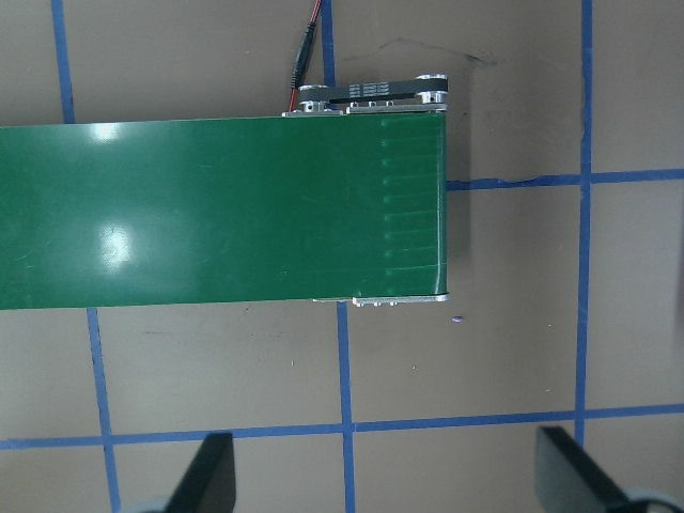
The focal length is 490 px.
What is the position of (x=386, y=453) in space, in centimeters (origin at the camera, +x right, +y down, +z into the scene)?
(4.2, 20.7, 51.7)

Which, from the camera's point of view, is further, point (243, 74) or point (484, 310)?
point (484, 310)

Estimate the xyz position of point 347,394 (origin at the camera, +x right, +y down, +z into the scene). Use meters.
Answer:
(0.002, 0.143, 0.506)

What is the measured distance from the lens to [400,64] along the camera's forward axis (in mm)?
454

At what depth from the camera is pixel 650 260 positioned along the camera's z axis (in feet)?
1.602

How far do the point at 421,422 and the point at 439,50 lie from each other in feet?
1.201

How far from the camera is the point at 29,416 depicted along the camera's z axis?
50.4cm

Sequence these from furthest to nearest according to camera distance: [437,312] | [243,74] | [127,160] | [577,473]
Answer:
[437,312] → [243,74] → [127,160] → [577,473]

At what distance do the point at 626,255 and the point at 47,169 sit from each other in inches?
20.85

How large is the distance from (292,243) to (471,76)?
22.9 centimetres

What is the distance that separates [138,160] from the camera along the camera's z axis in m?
0.396

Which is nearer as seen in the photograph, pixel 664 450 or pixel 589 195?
pixel 589 195

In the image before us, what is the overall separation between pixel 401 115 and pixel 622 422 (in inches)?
15.64

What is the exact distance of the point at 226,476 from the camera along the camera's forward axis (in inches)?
5.30

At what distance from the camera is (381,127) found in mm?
393

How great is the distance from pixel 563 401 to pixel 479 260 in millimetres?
176

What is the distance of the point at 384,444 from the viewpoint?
0.515 meters

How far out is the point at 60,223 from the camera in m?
0.402

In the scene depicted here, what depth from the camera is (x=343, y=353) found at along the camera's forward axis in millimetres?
498

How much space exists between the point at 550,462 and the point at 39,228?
41.4cm

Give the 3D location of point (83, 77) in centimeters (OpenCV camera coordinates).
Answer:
(-24.0, -16.3, 45.1)

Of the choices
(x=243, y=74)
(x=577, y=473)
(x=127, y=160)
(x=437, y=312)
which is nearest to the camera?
(x=577, y=473)

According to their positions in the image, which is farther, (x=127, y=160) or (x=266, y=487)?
(x=266, y=487)
